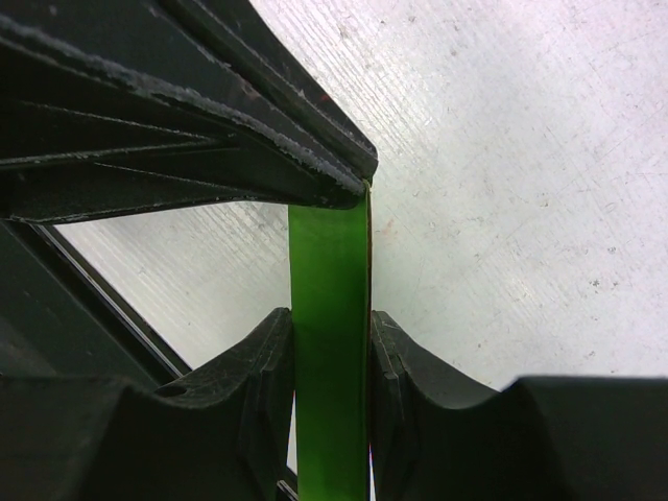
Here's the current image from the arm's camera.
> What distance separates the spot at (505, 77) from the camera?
185 millimetres or so.
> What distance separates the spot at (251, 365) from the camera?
90 millimetres or so.
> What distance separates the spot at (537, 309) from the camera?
208 millimetres or so.
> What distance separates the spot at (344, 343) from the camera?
120 millimetres or so.
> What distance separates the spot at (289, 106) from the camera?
75 millimetres or so.
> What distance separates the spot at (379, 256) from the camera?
203 millimetres or so.
